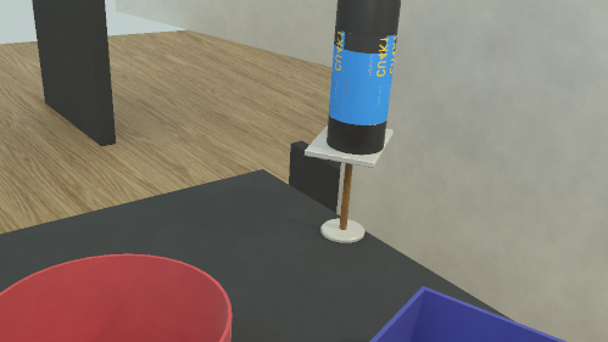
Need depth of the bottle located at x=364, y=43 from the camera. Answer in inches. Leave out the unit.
30.3

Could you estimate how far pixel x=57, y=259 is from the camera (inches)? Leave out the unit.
32.9

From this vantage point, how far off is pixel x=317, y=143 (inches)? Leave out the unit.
33.7

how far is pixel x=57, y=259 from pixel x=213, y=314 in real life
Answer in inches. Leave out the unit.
12.3

